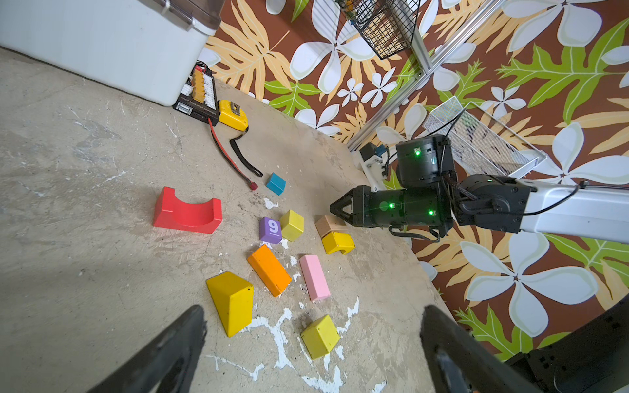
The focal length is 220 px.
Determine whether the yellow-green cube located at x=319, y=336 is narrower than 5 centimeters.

yes

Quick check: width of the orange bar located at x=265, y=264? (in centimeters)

3.0

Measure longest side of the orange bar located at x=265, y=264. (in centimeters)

5.8

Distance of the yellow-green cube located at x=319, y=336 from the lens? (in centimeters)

25.3

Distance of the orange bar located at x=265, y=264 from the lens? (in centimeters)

27.8

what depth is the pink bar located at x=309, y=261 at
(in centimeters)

33.4

